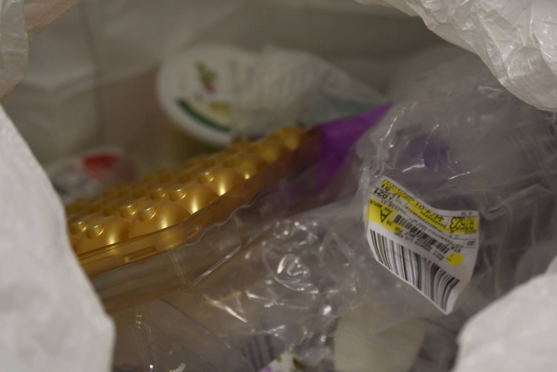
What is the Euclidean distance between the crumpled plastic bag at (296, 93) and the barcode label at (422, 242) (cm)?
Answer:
21.2
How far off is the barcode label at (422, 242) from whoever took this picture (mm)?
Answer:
345
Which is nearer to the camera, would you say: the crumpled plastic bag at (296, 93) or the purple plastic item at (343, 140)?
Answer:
purple plastic item
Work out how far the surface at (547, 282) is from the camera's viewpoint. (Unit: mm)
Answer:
258
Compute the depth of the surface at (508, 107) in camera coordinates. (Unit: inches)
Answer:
14.6
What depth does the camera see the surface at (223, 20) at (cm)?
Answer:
66.6
